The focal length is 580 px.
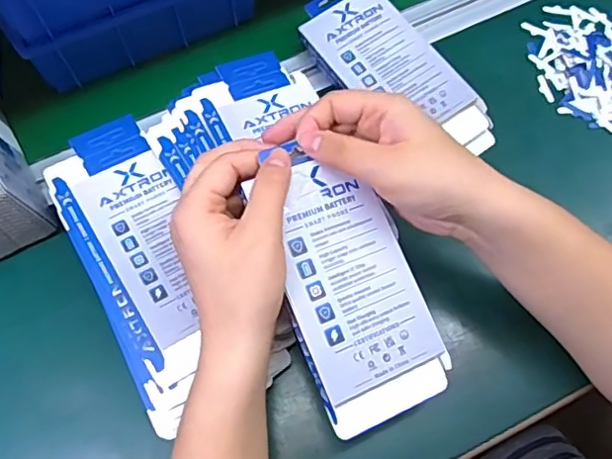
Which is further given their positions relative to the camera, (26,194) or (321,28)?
(321,28)

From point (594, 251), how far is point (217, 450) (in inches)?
9.51

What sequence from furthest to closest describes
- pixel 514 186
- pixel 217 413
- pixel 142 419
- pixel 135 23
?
pixel 135 23, pixel 142 419, pixel 514 186, pixel 217 413

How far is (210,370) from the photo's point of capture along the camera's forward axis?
0.310 meters

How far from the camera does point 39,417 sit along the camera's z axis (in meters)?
0.404

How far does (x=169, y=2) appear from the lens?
45.1 cm

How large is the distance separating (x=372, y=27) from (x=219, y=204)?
0.769 ft

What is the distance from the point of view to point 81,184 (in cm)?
40.2

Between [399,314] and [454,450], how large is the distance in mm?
121

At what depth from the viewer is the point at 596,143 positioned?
18.42 inches

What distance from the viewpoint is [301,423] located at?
0.394 m

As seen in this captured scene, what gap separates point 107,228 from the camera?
39.1 centimetres

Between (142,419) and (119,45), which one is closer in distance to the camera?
(142,419)

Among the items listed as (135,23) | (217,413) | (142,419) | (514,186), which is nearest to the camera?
(217,413)

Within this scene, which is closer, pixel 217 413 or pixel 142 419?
pixel 217 413

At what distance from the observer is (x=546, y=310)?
1.195ft

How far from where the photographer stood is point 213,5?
474 millimetres

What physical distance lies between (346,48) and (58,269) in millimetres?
280

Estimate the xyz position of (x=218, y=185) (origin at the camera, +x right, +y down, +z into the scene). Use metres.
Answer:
(-0.049, -0.025, 0.328)

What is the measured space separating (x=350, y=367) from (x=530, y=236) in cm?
12.8

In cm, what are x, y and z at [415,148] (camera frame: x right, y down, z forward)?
(6.2, -4.6, 32.8)

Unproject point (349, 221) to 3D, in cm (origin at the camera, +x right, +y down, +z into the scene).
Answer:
(2.6, -0.5, 34.7)

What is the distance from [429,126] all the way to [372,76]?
0.442ft
